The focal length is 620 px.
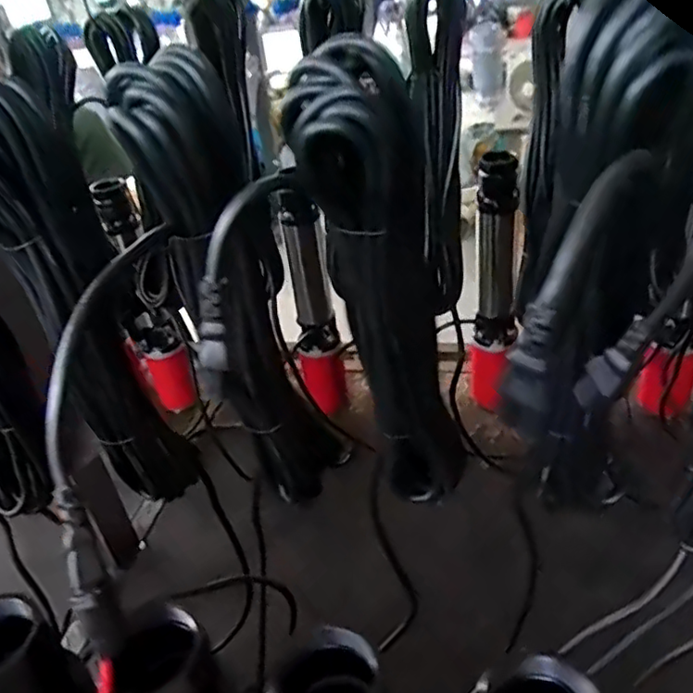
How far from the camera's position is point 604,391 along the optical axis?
34.7 cm

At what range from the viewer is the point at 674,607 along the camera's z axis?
1.711ft

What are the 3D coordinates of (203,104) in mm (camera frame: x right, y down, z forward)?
(-77, -130, 336)

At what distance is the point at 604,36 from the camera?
0.863 ft

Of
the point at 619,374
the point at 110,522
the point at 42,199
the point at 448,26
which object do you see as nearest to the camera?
the point at 619,374

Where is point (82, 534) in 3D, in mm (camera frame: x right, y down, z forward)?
(-124, 88, 293)

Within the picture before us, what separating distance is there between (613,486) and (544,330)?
0.875 ft

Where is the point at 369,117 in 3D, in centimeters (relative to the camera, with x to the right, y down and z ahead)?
(1.1, -11.0, 30.0)

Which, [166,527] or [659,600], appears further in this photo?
[166,527]

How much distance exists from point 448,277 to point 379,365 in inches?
13.33

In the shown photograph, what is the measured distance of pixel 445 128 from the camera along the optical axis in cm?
65.6

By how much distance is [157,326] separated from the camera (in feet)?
3.441

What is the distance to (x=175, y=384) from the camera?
1.334 m

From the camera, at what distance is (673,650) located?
1.766 feet

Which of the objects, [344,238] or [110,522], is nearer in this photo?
[344,238]

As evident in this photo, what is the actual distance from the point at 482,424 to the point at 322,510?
0.312m

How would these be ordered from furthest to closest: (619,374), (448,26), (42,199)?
(448,26), (42,199), (619,374)

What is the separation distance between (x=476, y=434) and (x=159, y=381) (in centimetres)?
67.2

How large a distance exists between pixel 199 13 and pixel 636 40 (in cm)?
46.9

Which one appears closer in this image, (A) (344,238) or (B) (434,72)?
(A) (344,238)

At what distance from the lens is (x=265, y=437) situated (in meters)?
0.475

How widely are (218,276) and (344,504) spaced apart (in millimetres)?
728

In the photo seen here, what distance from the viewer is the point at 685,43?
25.7 centimetres
